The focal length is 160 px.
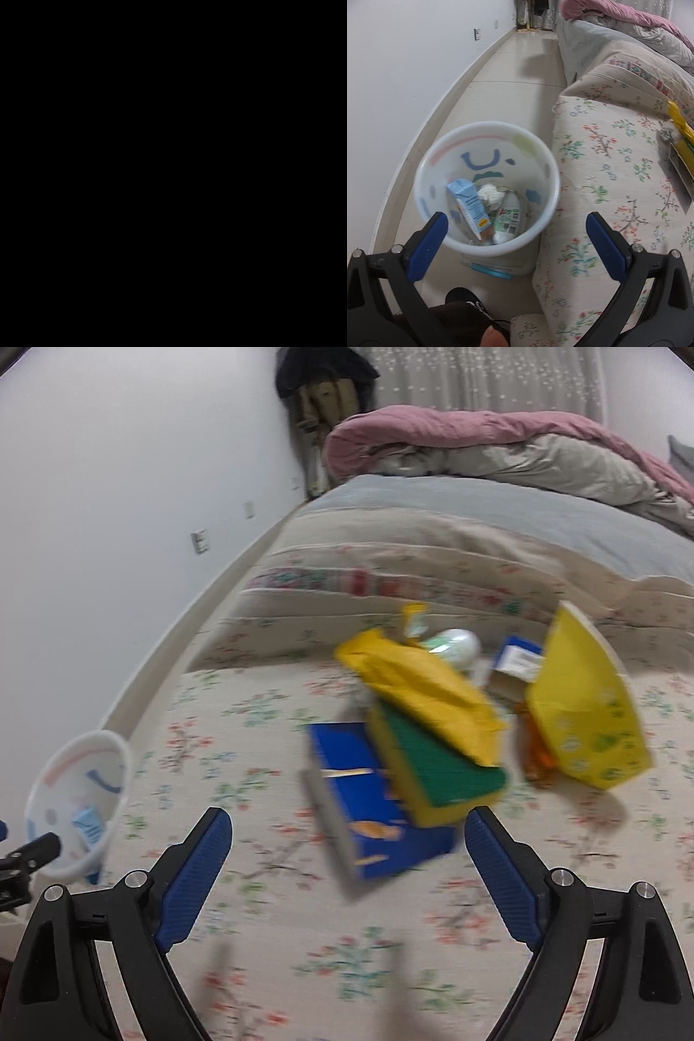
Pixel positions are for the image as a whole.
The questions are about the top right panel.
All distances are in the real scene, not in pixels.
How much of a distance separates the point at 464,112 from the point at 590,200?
2.352 ft

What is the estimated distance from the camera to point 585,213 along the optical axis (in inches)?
6.21

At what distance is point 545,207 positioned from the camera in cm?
19.6

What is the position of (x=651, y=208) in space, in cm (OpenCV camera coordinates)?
(16.8, 4.6, 15.7)

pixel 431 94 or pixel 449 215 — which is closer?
pixel 449 215

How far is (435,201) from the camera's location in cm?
21.8

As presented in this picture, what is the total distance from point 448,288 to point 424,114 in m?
0.62

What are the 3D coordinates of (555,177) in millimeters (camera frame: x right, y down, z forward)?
(42, 4, 197)

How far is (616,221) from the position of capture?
0.495 feet

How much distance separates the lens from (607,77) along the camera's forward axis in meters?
0.22

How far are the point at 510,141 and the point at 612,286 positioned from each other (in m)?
0.24

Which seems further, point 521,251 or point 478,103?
point 478,103

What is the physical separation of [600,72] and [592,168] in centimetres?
18.7

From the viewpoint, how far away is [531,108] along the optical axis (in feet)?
2.40

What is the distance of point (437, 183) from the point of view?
0.753 ft

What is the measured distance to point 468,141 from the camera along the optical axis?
0.823ft

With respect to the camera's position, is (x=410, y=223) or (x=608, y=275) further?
(x=410, y=223)
